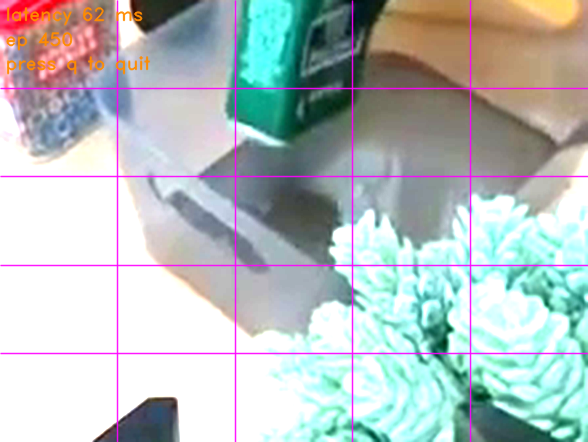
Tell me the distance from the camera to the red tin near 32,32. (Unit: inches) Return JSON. {"estimate_in": 14.0}
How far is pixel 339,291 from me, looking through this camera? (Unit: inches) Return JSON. {"estimate_in": 10.4}
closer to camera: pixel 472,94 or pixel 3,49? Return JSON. {"estimate": "pixel 3,49"}
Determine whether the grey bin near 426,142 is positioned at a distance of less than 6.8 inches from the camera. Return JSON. {"estimate": false}
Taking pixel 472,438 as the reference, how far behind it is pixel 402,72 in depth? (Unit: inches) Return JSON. {"estimate_in": 14.0}
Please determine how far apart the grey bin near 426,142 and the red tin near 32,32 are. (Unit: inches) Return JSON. {"estimate_in": 7.3}
